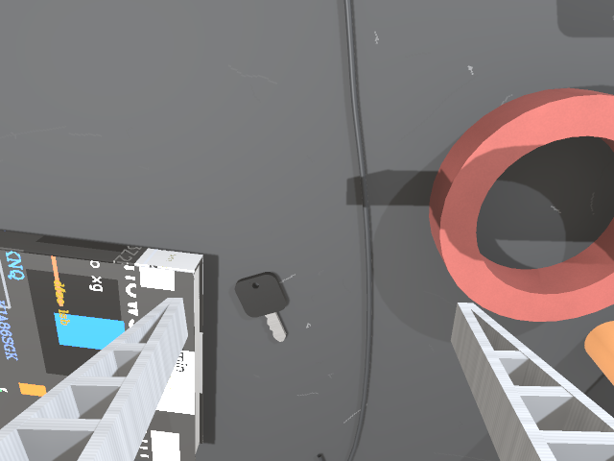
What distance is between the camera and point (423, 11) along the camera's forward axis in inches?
7.02

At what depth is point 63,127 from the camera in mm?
208

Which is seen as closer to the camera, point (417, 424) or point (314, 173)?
point (314, 173)

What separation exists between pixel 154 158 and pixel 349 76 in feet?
0.339

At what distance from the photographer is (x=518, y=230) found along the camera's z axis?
0.217 m

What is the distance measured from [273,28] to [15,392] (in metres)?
0.260

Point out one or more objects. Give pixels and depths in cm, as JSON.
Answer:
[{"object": "key", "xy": [263, 300], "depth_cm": 23.9}, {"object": "book", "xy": [88, 311], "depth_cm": 23.1}]

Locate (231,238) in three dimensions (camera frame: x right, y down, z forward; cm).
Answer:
(-4.1, 0.4, 22.8)

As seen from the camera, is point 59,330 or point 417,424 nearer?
point 59,330

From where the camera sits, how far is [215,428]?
0.289 meters

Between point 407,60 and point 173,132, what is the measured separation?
114mm

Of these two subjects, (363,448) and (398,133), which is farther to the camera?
(363,448)

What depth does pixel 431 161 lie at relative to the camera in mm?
205

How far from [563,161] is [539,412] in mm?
152

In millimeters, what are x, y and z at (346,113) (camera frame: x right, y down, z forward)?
(19, -54, 197)

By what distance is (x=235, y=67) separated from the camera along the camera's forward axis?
0.192 m

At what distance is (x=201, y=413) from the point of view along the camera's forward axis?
0.924ft

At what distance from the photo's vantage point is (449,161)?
0.196m
